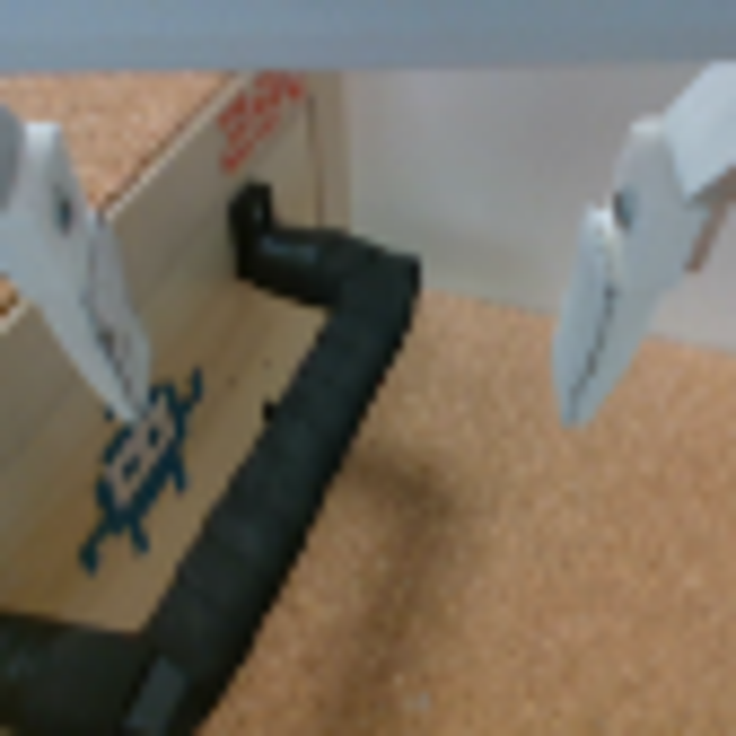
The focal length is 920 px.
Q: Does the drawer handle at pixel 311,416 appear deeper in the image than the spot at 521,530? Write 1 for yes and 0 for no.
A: 0
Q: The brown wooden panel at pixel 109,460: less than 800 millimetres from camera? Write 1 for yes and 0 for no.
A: 1
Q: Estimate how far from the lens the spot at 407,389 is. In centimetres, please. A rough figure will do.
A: 53 centimetres, roughly.
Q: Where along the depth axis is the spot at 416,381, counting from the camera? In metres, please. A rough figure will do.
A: Estimated at 0.54 metres.
